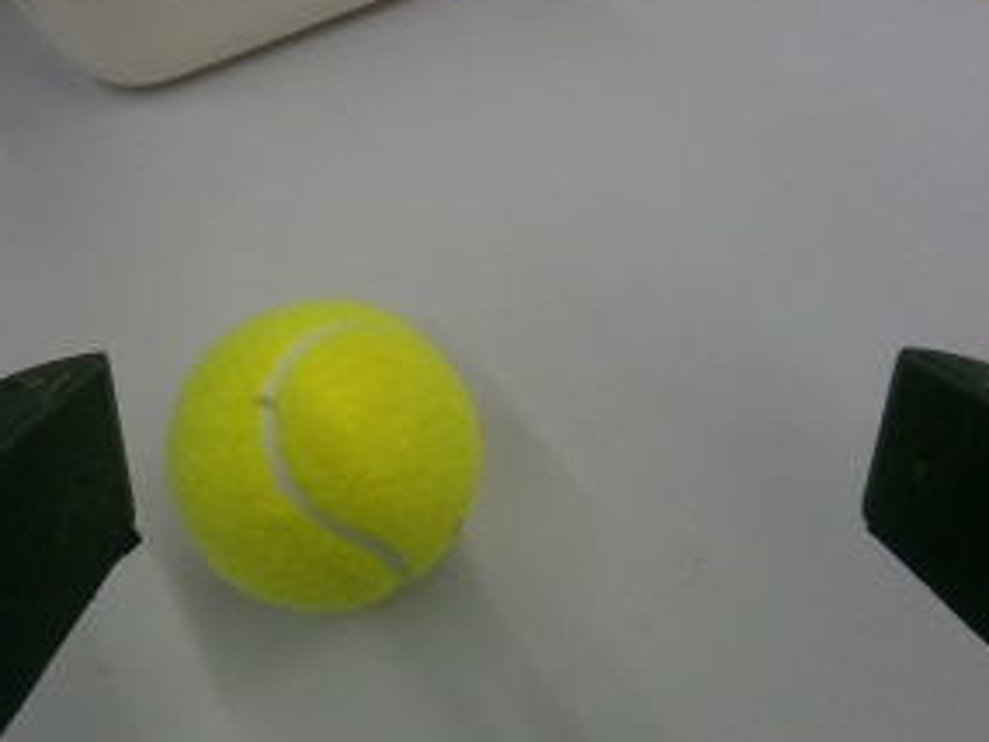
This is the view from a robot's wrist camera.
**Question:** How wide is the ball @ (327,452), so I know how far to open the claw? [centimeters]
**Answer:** 6.1 centimeters.

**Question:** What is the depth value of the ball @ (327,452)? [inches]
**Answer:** 5.4 inches.

